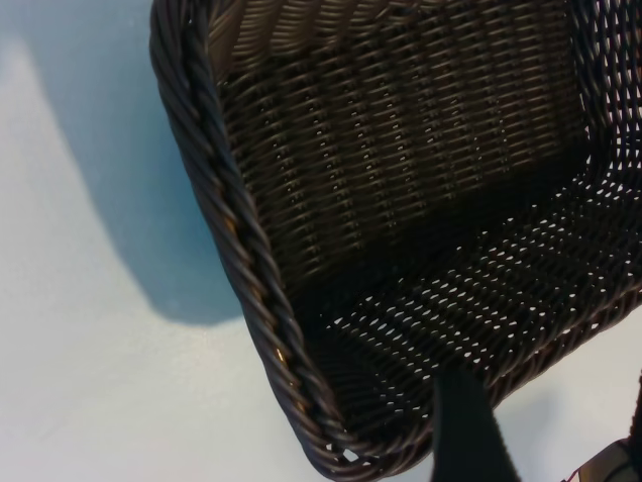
The difference in camera distance, the point at (490, 230) minus the point at (127, 136), is 10.4cm.
In camera coordinates, the point at (135, 307) has a depth of 24.9cm.
The 3D distance between the point at (135, 307) and the point at (127, 136) comes to 8.0cm.
The camera is separated from the point at (26, 163) by 21.2cm.
The point at (376, 49) is at a depth of 26.9cm.
